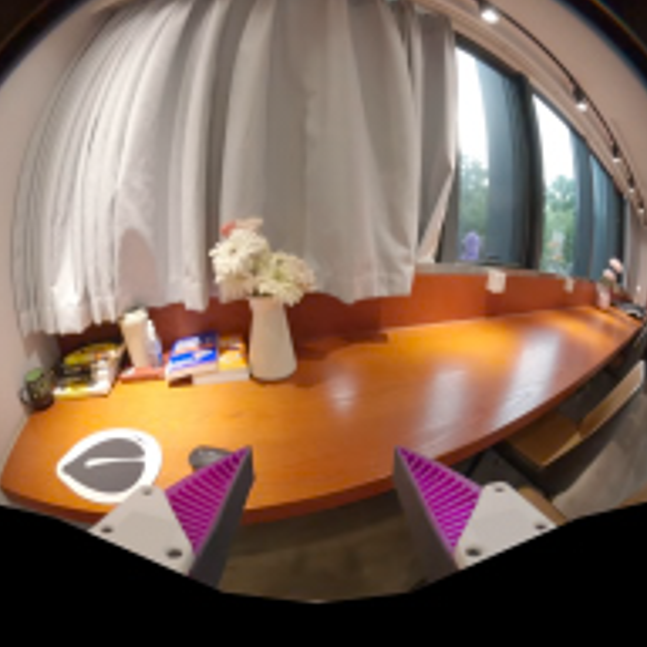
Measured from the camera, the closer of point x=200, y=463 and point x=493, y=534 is point x=493, y=534.
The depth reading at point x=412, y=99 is 735 mm.
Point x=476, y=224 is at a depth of 1191 mm.
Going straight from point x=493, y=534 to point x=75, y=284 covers 822 mm.
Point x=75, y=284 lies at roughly 523 mm from the camera.
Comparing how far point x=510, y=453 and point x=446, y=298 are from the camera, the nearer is point x=510, y=453.
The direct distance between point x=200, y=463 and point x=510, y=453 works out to 985 mm.
